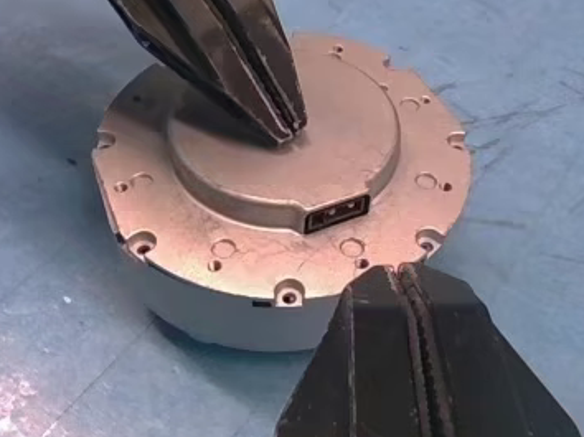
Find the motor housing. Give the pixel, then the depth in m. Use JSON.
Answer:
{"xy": [213, 309], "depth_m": 0.146}

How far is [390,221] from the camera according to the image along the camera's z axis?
151 millimetres

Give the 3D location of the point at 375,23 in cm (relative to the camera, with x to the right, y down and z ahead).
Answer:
(3.5, -8.0, 26.5)

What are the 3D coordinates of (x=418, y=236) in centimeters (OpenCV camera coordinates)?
(3.0, 0.4, 15.2)

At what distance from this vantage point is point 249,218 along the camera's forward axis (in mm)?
149

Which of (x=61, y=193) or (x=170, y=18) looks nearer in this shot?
(x=170, y=18)

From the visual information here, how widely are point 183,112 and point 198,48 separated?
0.072 feet

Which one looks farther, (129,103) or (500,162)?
(500,162)

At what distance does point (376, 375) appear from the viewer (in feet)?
0.23

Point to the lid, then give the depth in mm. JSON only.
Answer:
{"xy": [279, 155], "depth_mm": 155}

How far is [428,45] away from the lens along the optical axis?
0.846 feet

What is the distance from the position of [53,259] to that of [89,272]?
0.038ft

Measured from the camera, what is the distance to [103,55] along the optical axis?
24.3 cm

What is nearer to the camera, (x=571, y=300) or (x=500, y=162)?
(x=571, y=300)

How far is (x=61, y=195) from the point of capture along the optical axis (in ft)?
0.66

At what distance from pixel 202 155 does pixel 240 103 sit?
0.053ft

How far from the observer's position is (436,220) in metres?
0.15

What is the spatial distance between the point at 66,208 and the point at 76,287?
0.03m

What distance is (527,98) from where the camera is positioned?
24.1 cm
